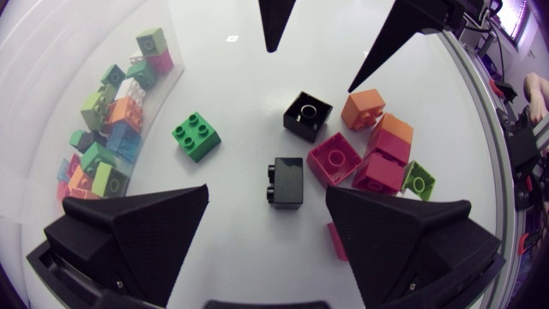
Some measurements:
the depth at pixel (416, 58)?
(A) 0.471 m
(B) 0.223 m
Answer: (B) 0.223 m
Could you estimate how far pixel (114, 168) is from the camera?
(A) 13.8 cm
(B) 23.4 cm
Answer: (A) 13.8 cm
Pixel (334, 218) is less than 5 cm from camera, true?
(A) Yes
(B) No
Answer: (B) No
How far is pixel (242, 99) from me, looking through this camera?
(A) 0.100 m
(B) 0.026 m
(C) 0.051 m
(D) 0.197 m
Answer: (D) 0.197 m
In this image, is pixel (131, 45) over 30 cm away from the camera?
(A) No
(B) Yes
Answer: (A) No
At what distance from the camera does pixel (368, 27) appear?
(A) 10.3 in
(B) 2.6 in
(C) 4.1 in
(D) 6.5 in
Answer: (A) 10.3 in
